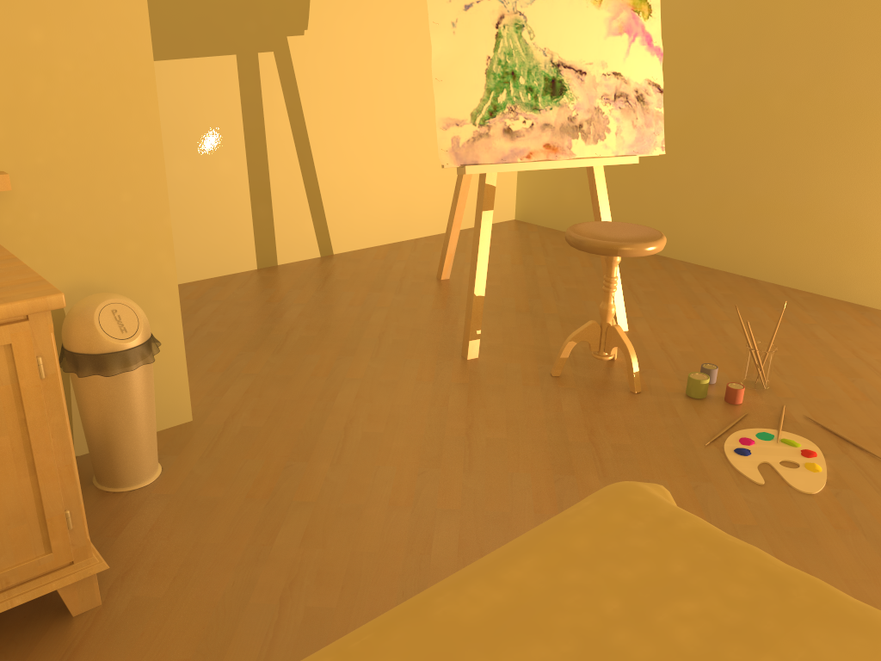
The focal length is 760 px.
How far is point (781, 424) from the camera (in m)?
2.518
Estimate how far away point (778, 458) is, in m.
2.317
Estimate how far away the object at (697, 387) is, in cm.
271.3
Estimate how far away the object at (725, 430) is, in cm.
248.7
